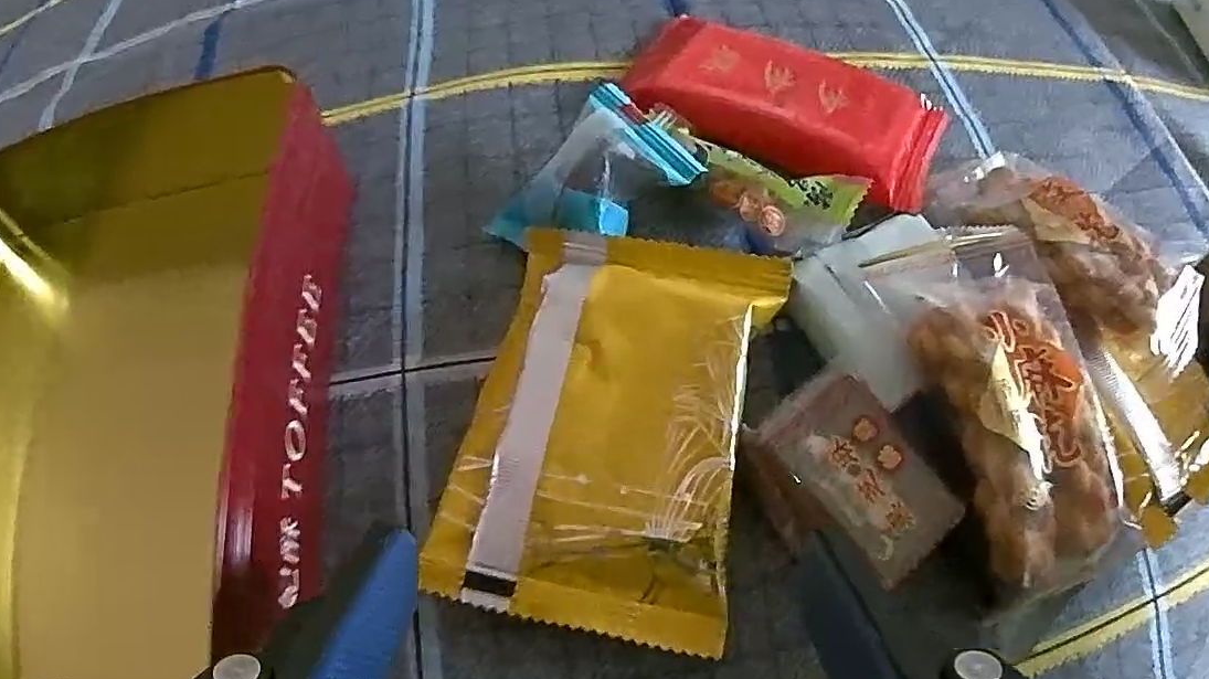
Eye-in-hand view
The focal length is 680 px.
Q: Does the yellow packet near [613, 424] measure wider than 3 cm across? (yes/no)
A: yes
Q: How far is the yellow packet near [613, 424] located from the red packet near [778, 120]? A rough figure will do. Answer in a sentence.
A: The yellow packet near [613, 424] and the red packet near [778, 120] are 11 cm apart.
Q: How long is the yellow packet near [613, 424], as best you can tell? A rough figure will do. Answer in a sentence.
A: The object referred to as the yellow packet near [613, 424] is roughly 10 cm long.
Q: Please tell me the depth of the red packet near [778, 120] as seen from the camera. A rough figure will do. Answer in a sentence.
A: The distance from the camera to the red packet near [778, 120] is 20 cm.
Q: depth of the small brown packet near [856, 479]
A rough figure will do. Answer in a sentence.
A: From the viewpoint of this photo, the small brown packet near [856, 479] is 14 cm away.
